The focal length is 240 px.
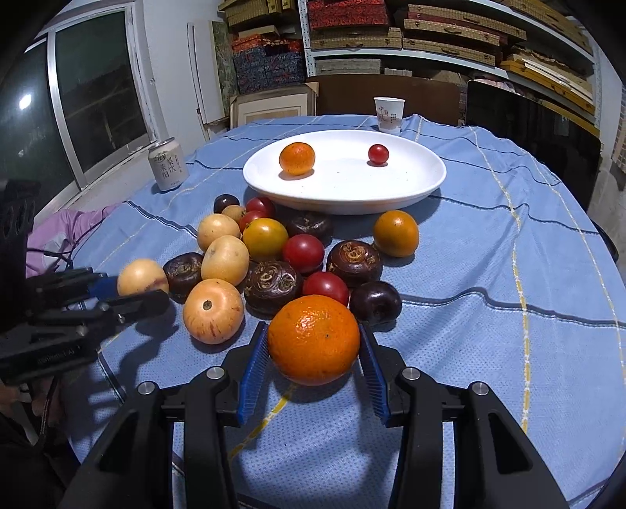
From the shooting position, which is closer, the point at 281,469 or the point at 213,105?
the point at 281,469

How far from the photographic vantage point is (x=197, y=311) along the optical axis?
0.138 metres

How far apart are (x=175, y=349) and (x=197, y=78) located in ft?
5.615

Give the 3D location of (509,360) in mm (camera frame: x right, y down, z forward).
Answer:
(131, 63, 114)

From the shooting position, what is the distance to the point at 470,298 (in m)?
0.152

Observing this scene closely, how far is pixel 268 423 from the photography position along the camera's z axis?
111 mm

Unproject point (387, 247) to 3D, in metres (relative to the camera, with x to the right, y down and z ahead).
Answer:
(0.058, -0.016, 0.184)

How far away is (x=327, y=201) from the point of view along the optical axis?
0.198m

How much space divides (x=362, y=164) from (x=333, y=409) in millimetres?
310

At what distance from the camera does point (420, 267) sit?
0.183 metres

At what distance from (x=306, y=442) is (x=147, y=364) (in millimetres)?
127

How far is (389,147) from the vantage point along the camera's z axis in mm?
337

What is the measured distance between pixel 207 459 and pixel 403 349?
123mm

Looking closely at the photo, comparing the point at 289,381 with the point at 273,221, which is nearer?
the point at 289,381

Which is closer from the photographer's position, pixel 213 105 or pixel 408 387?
pixel 408 387

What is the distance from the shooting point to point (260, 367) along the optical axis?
92 mm

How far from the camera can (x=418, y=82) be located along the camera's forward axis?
0.933 metres

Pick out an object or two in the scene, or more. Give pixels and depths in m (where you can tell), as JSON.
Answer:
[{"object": "paper cup", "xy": [389, 114], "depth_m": 0.445}, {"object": "cherry tomato", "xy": [378, 154], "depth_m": 0.299}, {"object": "drink can", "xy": [166, 165], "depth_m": 0.334}, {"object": "blue checked cloth", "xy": [508, 274], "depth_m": 0.164}, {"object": "white oval plate", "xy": [411, 188]}]
